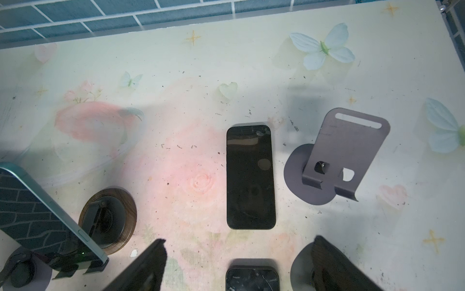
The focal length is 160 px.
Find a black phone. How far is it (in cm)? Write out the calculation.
Location: (251, 208)
Edge pixels: (226, 177), (273, 177)
Size in the image = 273 − 226 = 47 px
Physical size ≈ 7.1 cm
Distance = focal length × physical size / size in the image = 160 × 7.1 / 47 = 24.2 cm
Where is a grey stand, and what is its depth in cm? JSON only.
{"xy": [346, 147], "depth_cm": 17.4}
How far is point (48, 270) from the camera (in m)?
0.255
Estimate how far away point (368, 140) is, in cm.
16.6
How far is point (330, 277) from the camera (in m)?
0.074
